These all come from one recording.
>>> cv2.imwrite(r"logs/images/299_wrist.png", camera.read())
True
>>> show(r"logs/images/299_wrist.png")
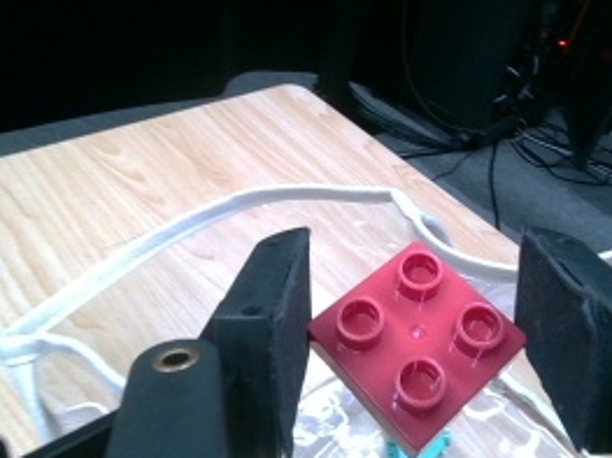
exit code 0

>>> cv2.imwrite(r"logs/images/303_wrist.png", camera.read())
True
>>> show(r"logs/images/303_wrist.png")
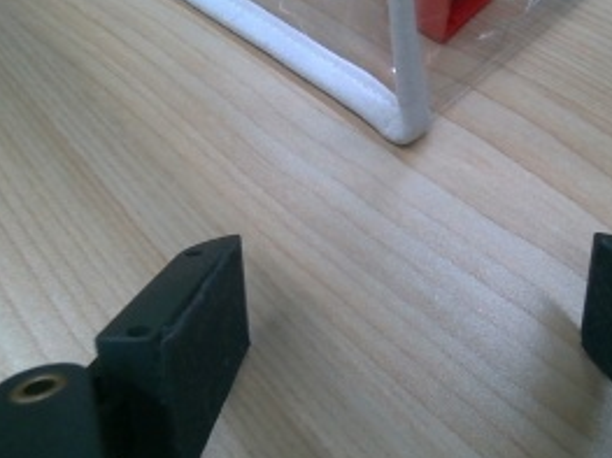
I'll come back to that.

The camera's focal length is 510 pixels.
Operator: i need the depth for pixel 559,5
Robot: Looks like 150 mm.
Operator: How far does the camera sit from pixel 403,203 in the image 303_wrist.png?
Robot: Looks like 119 mm.
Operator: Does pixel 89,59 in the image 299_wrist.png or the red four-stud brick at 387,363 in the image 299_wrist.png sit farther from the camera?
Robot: My answer is pixel 89,59 in the image 299_wrist.png.
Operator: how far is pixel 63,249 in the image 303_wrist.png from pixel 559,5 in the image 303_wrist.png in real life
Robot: About 156 mm, straight-line.
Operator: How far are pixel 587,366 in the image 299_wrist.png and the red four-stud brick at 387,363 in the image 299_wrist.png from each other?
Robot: Somewhere around 34 mm.
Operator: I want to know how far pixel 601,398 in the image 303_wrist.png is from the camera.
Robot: 91 mm.
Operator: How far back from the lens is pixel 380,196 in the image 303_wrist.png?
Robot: It's roughly 121 mm from the lens.
